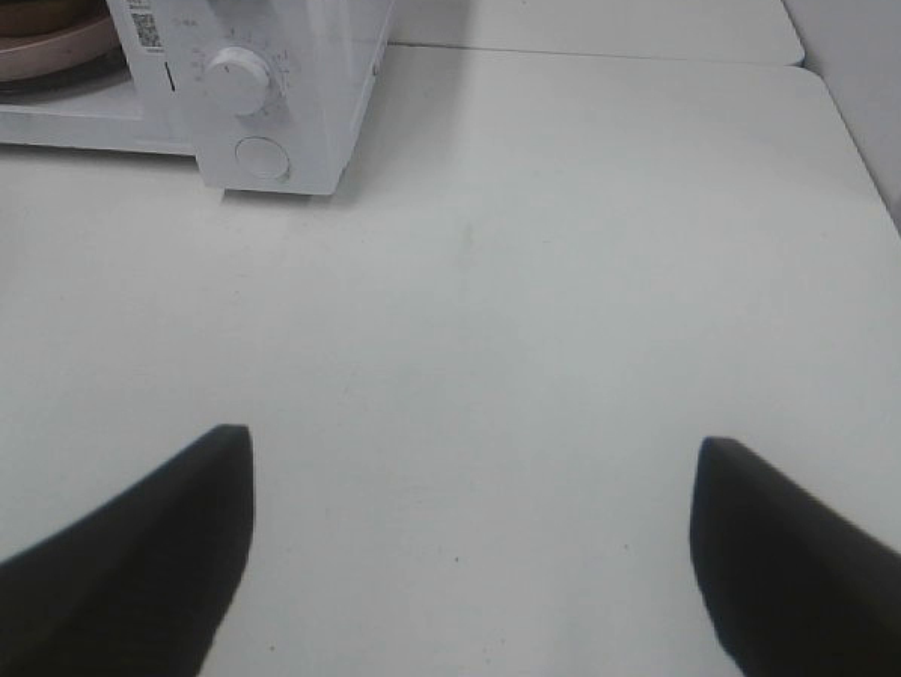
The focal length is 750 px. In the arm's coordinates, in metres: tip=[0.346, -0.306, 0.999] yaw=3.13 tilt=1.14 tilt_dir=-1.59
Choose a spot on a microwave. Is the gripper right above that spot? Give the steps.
Microwave: at (300, 45)
Spot straight below the gripper: below the picture
Gap right in the picture ≈ -0.096 m
Gap up in the picture ≈ 0.349 m
Picture right, in the arm's axes = (cos(yaw), sin(yaw)) = (cos(3.13), sin(3.13)) = (-1.000, 0.012)
Picture up, in the arm's axes = (-sin(yaw), cos(yaw)) = (-0.012, -1.000)
Move = gap right * picture right + gap up * picture up = -0.096 * (-1.000, 0.012) + 0.349 * (-0.012, -1.000) = (0.092, -0.350) m
Goal = tip + move = (0.346, -0.306) + (0.092, -0.350) = (0.438, -0.656) m
Distance to move = sqrt(0.092^2 + (-0.350)^2) = 0.362 m
Lined up (within 0.02 m)? 0.362 >= 0.02, so no
